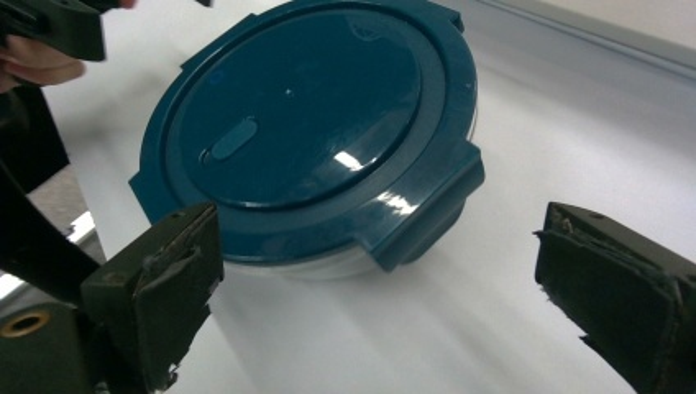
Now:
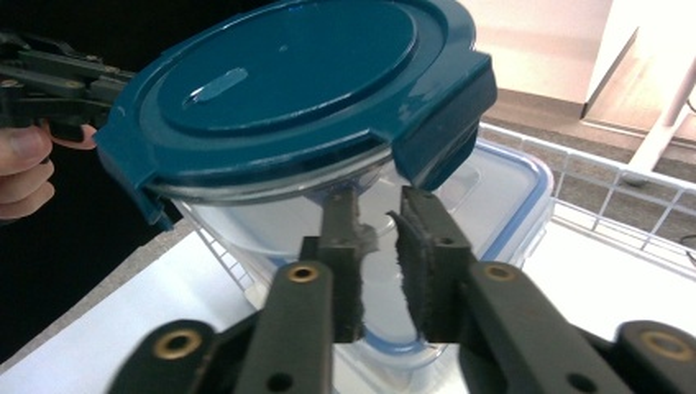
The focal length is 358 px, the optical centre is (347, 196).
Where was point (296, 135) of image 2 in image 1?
moved
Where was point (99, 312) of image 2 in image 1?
out of view
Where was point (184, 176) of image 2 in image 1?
moved
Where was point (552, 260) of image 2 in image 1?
out of view
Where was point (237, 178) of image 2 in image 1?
moved
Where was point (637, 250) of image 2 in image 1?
out of view
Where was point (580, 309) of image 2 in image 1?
out of view
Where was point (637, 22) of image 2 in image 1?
out of view
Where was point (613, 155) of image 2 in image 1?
out of view
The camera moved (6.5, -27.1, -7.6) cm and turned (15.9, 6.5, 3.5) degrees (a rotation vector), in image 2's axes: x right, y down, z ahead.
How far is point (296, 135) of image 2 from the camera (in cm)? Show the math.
In image 1: it moved, so can't triangulate
Depth by eye ~ 10.3 cm
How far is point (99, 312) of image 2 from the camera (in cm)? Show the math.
In image 1: out of view, so can't triangulate
Depth by eye ~ 50.1 cm
